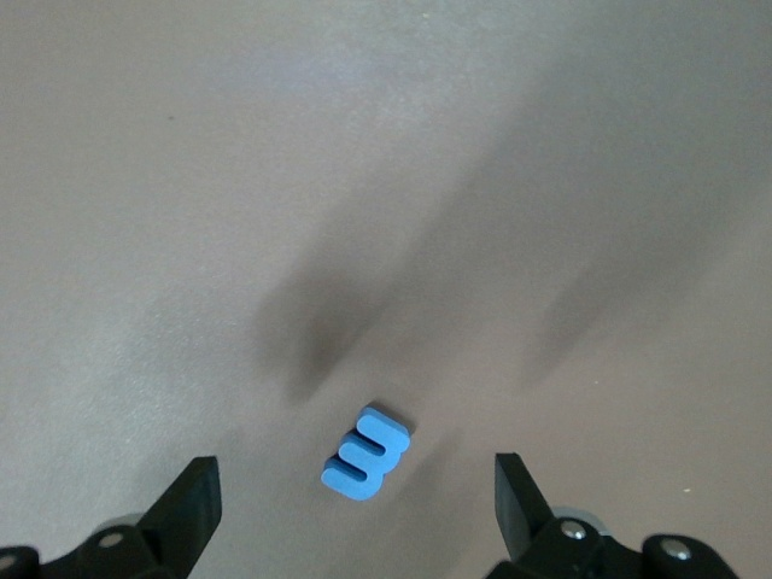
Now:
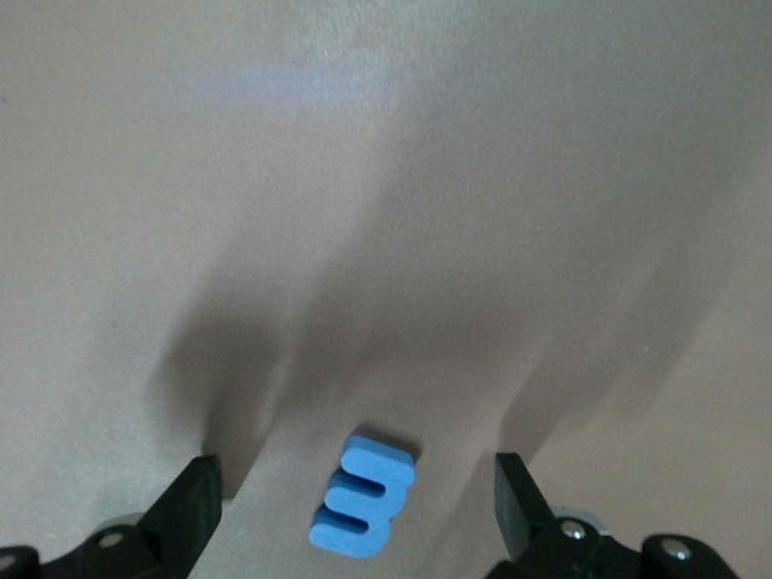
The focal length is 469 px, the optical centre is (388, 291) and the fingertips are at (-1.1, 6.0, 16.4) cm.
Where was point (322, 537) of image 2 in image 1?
[331, 478]
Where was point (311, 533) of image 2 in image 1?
[323, 474]
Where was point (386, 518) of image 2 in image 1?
[381, 472]
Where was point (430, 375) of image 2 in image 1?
[433, 370]
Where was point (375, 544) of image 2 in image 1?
[369, 491]
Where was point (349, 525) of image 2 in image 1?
[352, 473]
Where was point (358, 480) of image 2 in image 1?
[366, 440]
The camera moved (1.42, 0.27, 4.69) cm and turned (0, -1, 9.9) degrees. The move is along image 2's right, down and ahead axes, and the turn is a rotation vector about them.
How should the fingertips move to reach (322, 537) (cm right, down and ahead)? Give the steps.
In image 1: (331, 478)
Lens distortion: small
With the camera's turn undone = (331, 478) rotated by (0, 1, -9.9) degrees = (372, 484)
Parallax in y = 484 − 537 = -53 px
Pixels from centre = 484 − 291 = 193 px
Depth = (focal length × move down − pixels from centre × move ahead) / parallax = (469 × 0.27 − 193 × 4.69) / (-53) = (126.63 − 905.17) / (-53) = -778.54 / (-53) = 14.7 cm
Right of the camera = (x − centre x) × depth / focal length = (322 − 388) × 14.7 / 469 = -2.1 cm
Down from the camera = (y − centre y) × depth / focal length = (537 − 291) × 14.7 / 469 = 7.7 cm
Offset = (right, down, depth) − fingertips = (-2.1, 7.7, 14.7) − (-1.1, 6.0, 16.4) = (-1.0, 1.7, -1.7) cm
If I closed now, would that point be between the fingertips? maybe
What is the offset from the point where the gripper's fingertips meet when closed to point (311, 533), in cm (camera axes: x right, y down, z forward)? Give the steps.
In image 1: (323, 474)
Lens distortion: small
With the camera's turn undone = (323, 474) rotated by (0, 1, -9.9) degrees = (364, 481)
Parallax in x = 364 − 311 = 53 px
Pixels from centre = 364 − 388 = -24 px
Depth = (focal length × move right − pixels from centre × move ahead) / parallax = (469 × 1.42 − (-24) × 4.69) / 53 = (665.98 − (-112.56)) / 53 = 778.54 / 53 = 14.7 cm
Right of the camera = (x − centre x) × depth / focal length = (311 − 388) × 14.7 / 469 = -2.4 cm
Down from the camera = (y − centre y) × depth / focal length = (533 − 291) × 14.7 / 469 = 7.6 cm
Offset = (right, down, depth) − fingertips = (-2.4, 7.6, 14.7) − (-1.1, 6.0, 16.4) = (-1.3, 1.6, -1.7) cm
If I closed now, would that point be between the fingertips? maybe
